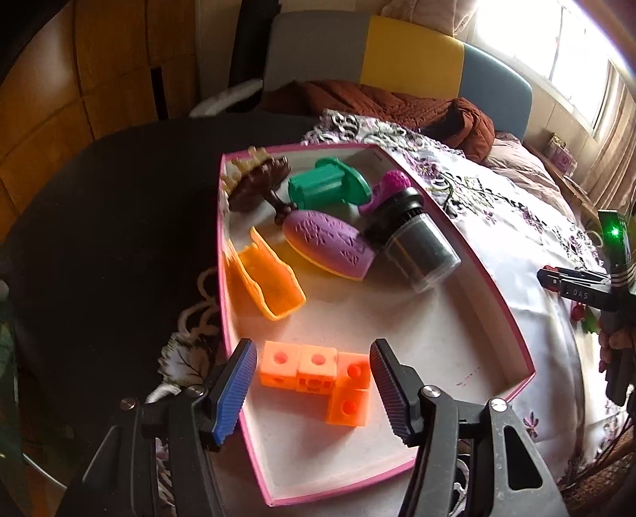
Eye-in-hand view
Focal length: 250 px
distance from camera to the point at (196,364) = 5.4 in
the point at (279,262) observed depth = 6.0 in
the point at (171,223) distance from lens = 8.3 in
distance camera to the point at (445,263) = 6.0 in
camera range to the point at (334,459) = 4.3 in
